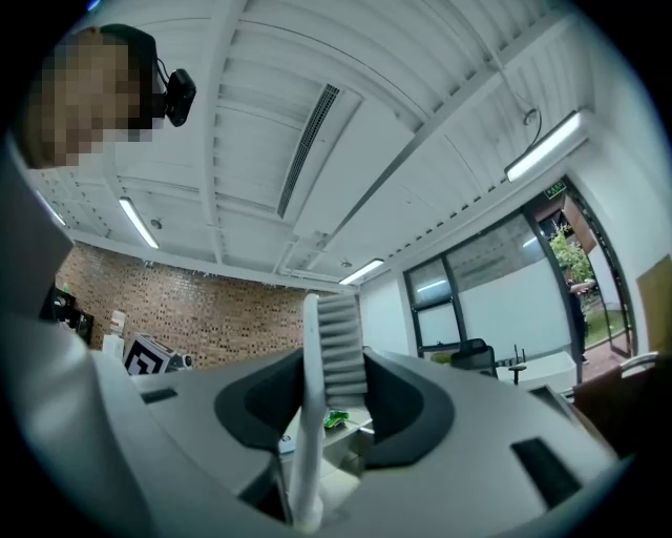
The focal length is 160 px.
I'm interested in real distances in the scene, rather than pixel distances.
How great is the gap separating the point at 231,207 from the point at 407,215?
8.863 feet

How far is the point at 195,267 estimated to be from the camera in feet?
9.668

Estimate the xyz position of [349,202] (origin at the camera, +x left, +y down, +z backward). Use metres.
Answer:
(-0.164, -0.710, -1.631)

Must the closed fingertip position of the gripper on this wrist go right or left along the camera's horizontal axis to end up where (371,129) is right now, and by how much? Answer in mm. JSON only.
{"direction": "right", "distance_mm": 288}

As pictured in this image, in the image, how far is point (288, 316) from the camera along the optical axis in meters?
3.565

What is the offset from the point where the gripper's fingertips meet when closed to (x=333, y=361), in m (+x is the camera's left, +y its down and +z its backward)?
(-0.007, 0.006, 0.014)

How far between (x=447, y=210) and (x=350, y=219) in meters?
1.723

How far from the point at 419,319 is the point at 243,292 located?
12.908 ft

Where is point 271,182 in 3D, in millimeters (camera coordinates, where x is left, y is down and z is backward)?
(769, -1063, -1755)

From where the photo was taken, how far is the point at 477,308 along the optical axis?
2.114 metres

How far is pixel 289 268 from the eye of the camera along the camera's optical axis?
3421 millimetres

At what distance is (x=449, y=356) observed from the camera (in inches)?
90.60

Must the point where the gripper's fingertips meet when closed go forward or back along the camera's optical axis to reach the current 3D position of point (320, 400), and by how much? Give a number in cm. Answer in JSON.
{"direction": "back", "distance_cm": 2.9}

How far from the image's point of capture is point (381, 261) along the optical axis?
8.971 feet

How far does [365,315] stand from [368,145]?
3874 millimetres

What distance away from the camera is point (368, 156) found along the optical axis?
116.5cm

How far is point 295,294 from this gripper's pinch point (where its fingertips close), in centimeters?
391.5

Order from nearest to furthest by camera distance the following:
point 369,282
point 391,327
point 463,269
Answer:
point 463,269
point 391,327
point 369,282

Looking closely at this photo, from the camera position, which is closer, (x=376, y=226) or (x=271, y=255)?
(x=376, y=226)

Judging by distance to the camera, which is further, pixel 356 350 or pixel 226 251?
pixel 226 251

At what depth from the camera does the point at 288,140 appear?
4.338 feet

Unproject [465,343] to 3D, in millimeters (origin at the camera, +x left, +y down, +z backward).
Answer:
(-1545, 875, -1453)

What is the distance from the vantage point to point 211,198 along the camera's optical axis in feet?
5.541

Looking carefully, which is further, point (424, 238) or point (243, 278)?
point (243, 278)

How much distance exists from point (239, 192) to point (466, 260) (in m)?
3.823

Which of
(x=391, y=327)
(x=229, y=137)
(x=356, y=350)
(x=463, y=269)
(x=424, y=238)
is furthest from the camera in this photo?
(x=391, y=327)

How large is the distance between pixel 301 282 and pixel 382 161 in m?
3.273
